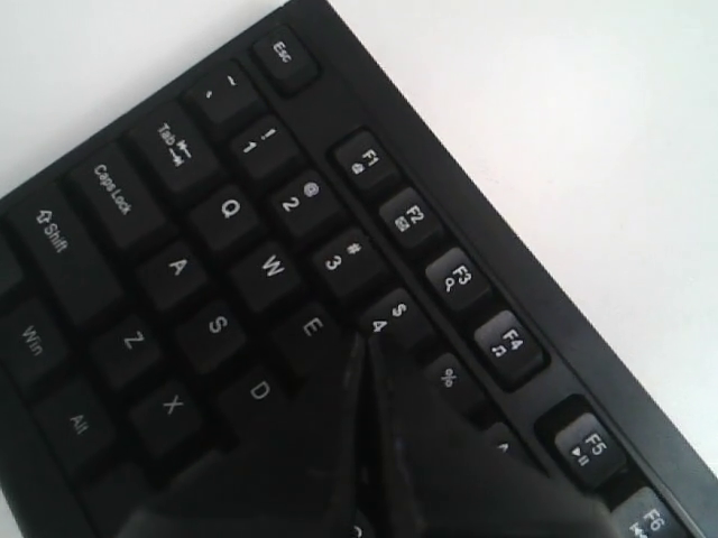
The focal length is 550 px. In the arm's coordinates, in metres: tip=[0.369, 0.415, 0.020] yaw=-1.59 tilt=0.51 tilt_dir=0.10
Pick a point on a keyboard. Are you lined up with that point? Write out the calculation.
Keyboard: at (273, 207)
Spot straight below the gripper: (366, 395)
Gap right in the picture: about -0.025 m
Gap up in the picture: about 0.046 m
Picture right, in the arm's axes = (cos(yaw), sin(yaw)) = (cos(-1.59), sin(-1.59)) = (-0.019, -1.000)
Picture up, in the arm's axes = (-sin(yaw), cos(yaw)) = (1.000, -0.019)
Move = gap right * picture right + gap up * picture up = -0.025 * (-0.019, -1.000) + 0.046 * (1.000, -0.019) = (0.046, 0.024) m
Target = tip + move = (0.369, 0.415) + (0.046, 0.024) = (0.415, 0.439) m
Distance to move = sqrt(0.046^2 + 0.024^2) = 0.052 m
Lined up (within 0.02 m)? 0.052 >= 0.02, so no
